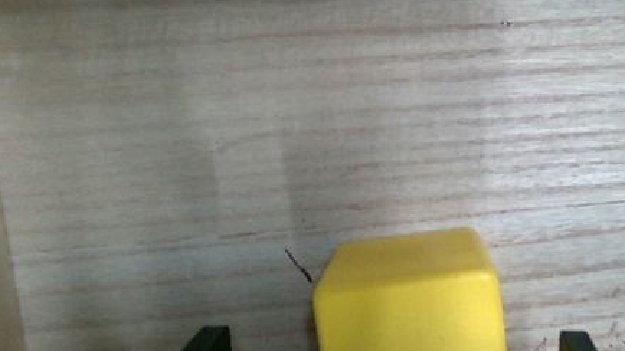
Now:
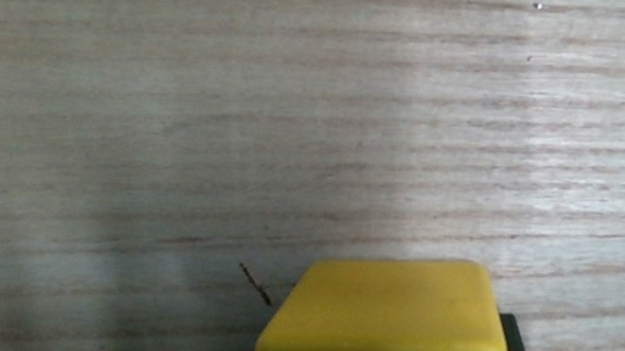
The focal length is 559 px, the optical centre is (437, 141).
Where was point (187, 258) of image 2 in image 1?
[244, 249]
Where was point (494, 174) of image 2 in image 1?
[483, 162]
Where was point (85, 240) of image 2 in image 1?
[164, 241]
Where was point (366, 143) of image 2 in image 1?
[377, 145]
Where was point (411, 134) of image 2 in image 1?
[412, 135]
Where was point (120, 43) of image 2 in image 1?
[180, 84]
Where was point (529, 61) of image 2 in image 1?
[501, 68]
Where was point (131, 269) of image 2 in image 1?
[201, 261]
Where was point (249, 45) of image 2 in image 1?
[279, 76]
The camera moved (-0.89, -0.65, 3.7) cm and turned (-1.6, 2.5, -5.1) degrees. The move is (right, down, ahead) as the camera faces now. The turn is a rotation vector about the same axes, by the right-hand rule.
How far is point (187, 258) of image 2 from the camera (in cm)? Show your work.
In image 1: (244, 249)
Lens distortion: small
Corrected for the turn = (244, 249) rotated by (1.6, -2.5, 5.1) degrees = (209, 216)
Shift in y = 216 - 258 = -42 px
Pixels from centre = 216 - 141 = 75 px
Depth = (focal length * move down - pixels from centre * move ahead) / shift = (559 * (-0.65) - 75 * 3.7) / (-42) = (-363.35 - 277.5) / (-42) = -640.85 / (-42) = 15.3 cm
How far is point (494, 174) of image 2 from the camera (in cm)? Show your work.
In image 1: (483, 162)
Lens distortion: small
Corrected for the turn = (483, 162) rotated by (1.6, -2.5, 5.1) degrees = (457, 149)
Shift in x = 457 - 494 = -37 px
Pixels from centre = 457 - 437 = 20 px
Depth = (focal length * move right - pixels from centre * move ahead) / shift = (559 * (-0.89) - 20 * 3.7) / (-37) = (-497.51 - 74) / (-37) = -571.51 / (-37) = 15.4 cm
